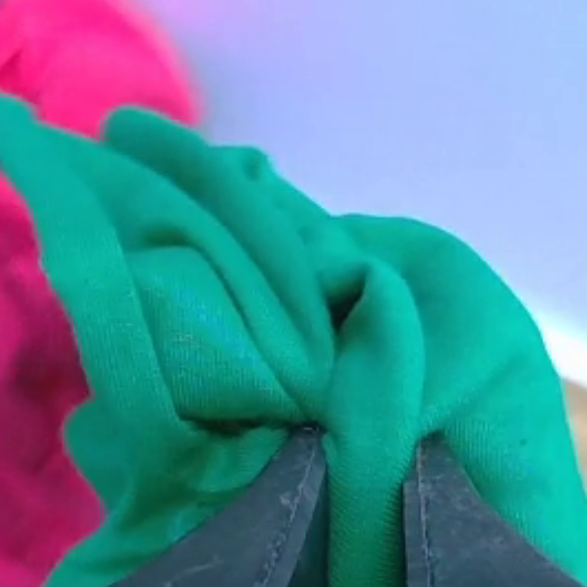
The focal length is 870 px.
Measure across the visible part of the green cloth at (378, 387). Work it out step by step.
Physical size ≈ 8.1 cm
Edge pixels: (70, 447), (546, 356)
Apparent size = √((546 - 70)² + (447 - 356)²) = 485 px
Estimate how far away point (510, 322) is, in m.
0.140
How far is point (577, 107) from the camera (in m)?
0.458
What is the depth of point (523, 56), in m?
0.437
